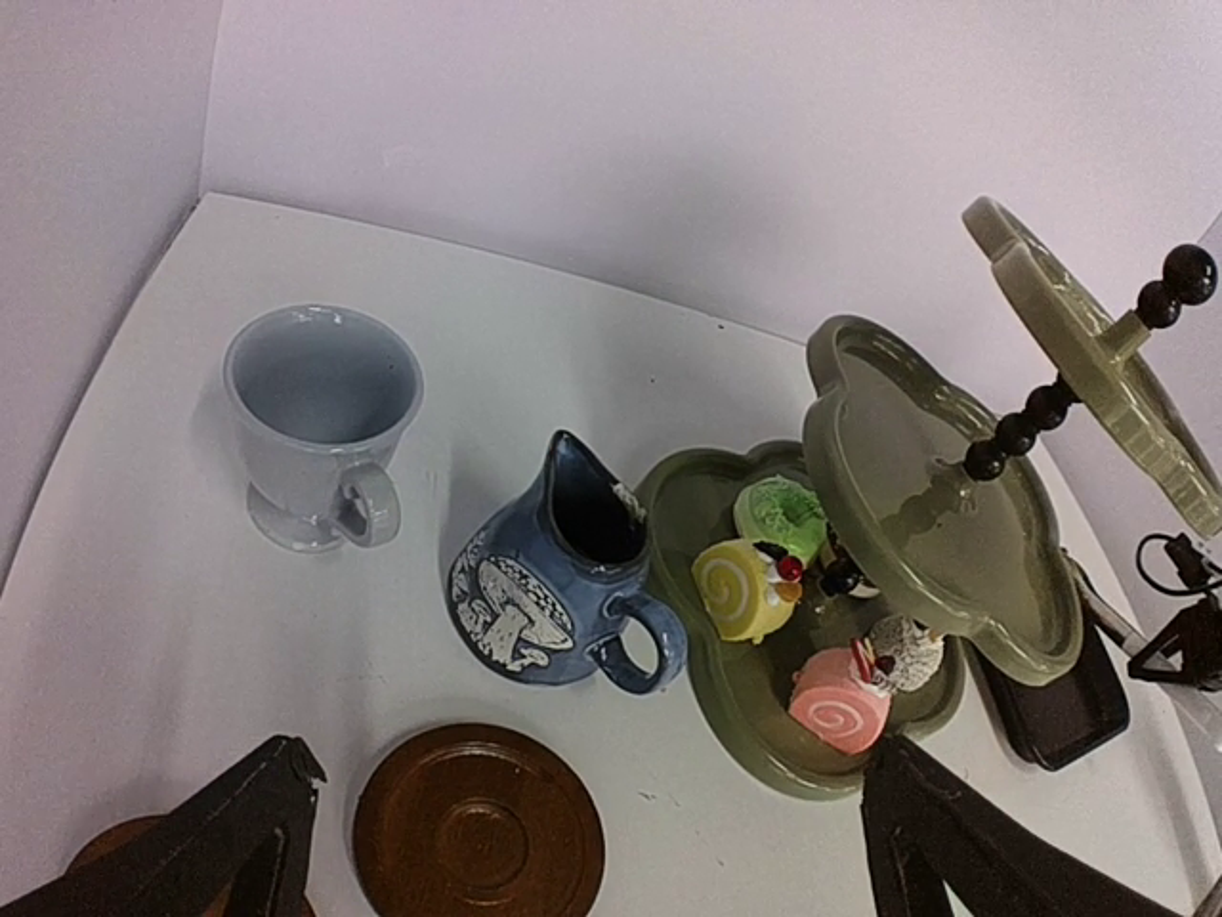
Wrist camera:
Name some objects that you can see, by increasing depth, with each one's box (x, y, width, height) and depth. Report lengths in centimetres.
brown wooden coaster: [353, 724, 252, 193], 24.3 cm
blue ceramic pitcher: [447, 432, 240, 261], 27.1 cm
light blue glass mug: [223, 306, 201, 246], 29.9 cm
pink roll cake: [789, 648, 103, 107], 32.7 cm

